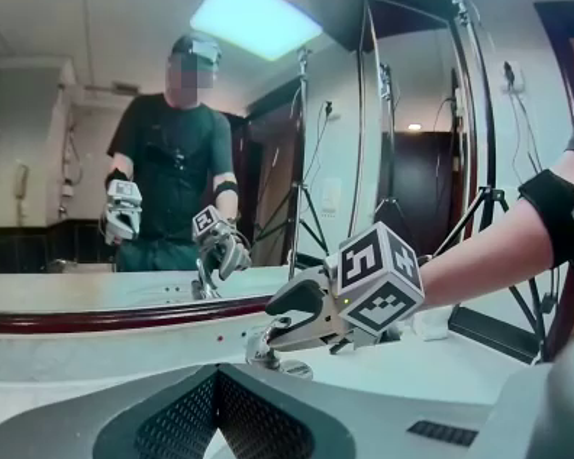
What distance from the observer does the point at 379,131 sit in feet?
3.18

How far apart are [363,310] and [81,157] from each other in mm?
2300

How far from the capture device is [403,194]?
90.7 centimetres

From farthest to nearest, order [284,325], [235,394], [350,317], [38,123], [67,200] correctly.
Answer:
[67,200], [38,123], [284,325], [350,317], [235,394]

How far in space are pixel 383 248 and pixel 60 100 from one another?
202.3 cm

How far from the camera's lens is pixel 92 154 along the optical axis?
1.43 m

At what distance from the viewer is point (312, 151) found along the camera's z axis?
118.5 centimetres

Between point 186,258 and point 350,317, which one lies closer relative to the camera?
point 350,317

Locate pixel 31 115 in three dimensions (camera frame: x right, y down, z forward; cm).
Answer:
(-159.2, -87.8, 73.7)

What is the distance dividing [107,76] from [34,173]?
1011 mm

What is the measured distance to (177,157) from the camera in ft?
2.59

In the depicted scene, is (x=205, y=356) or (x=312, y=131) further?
(x=312, y=131)

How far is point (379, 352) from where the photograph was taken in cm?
51.8

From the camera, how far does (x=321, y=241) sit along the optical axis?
0.98 m

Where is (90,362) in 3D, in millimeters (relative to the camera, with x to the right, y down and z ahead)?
(-281, 202, 201)

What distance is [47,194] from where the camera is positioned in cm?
92.2

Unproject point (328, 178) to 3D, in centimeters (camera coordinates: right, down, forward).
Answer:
(20.8, -25.0, 112.4)

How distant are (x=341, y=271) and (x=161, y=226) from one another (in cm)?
78.9

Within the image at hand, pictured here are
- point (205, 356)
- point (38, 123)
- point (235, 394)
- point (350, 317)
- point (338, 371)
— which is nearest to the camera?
point (235, 394)

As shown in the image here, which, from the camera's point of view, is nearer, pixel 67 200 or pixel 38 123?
pixel 38 123

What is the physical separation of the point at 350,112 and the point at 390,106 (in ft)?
0.70

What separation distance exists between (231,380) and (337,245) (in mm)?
1012

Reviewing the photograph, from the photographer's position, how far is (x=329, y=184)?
1118 millimetres
